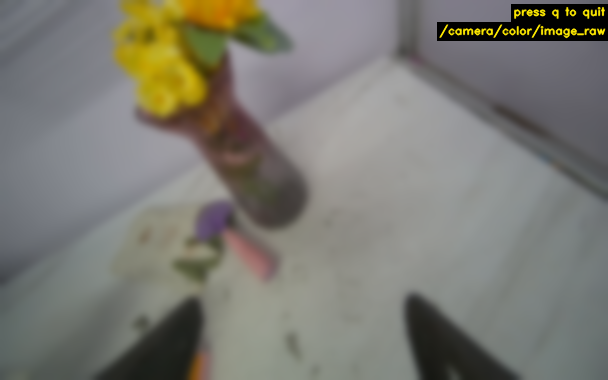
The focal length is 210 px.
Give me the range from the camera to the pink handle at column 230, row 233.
About 319 millimeters.
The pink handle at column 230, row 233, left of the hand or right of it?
The pink handle at column 230, row 233? left.
